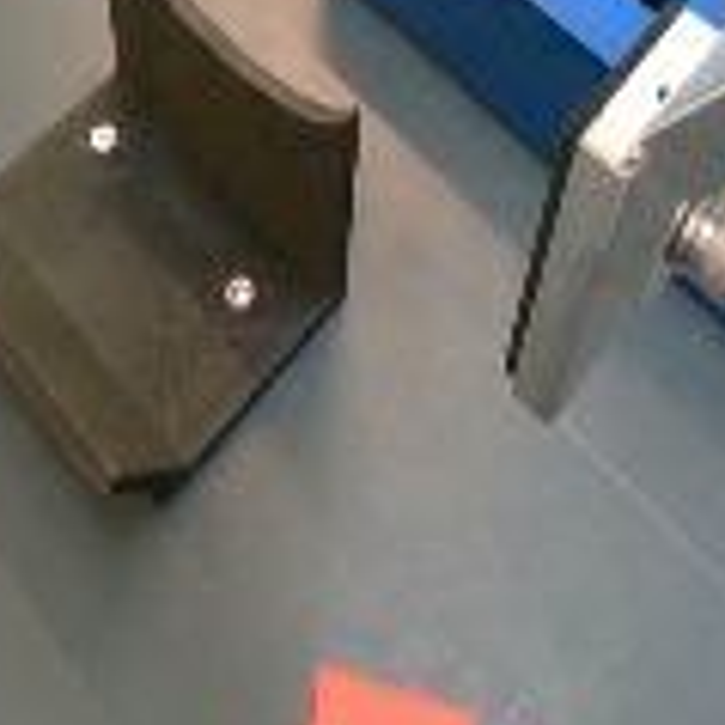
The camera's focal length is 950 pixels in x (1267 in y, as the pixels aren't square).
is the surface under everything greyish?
yes, it's grey
how far away is the point at (356,63) from the camera in this shot
Report lengths in meters.
0.391
The point at (362,57) and the fixture @ (137,265): which is further from the camera?
point at (362,57)
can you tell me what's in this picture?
a dark angled bracket-like part with two shiny screws sits on a grey surface, with a silver metal piece and something blue at the upper right and a bit of a red object at the bottom edge.
So which is further, the point at (386,15) or the point at (161,508)?
point at (386,15)
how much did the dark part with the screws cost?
i can't tell its price from a photo.
Compute the depth of the point at (563,721) in camera coordinates. Report lengths in meters.
0.291
